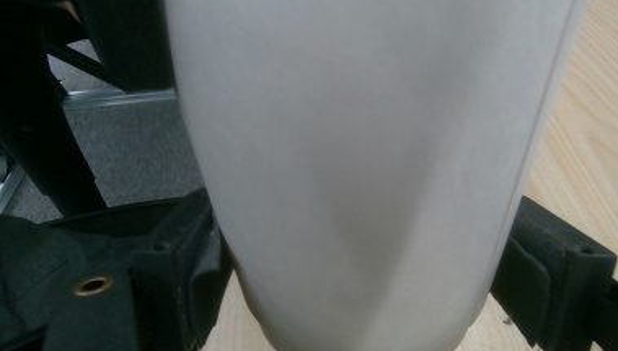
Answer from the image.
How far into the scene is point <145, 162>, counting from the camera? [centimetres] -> Roughly 102.7 cm.
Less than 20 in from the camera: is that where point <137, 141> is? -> No
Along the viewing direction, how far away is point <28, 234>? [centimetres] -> 30.4 cm.
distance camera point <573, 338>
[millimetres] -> I'd say 68 mm.
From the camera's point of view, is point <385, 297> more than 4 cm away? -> Yes
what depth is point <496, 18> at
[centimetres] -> Roughly 4.4 cm from the viewpoint.
